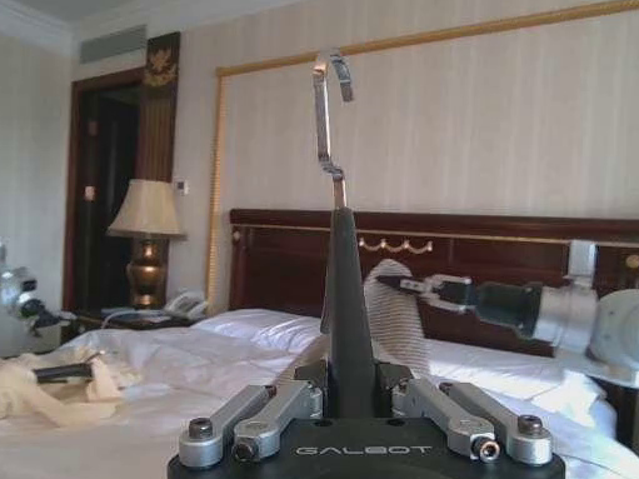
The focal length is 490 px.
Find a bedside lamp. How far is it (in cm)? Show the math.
Position in the image: (146, 218)
Edge pixels: (132, 181), (160, 287)
Apparent size = √((160 - 132)² + (287 - 181)²) = 110 px
Actual size ≈ 62.4 cm
Distance from the camera = focal length × actual size / apparent size = 490 × 62.4 / 110 = 278.0 cm
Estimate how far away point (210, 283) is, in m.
2.86
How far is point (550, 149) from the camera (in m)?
1.92
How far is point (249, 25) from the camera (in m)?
2.73
